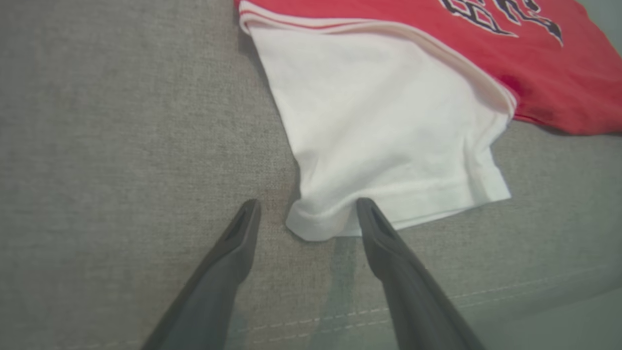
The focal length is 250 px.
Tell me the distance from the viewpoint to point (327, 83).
121 mm
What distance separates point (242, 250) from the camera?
77 mm
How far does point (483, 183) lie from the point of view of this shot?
129 mm
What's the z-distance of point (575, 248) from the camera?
161 mm
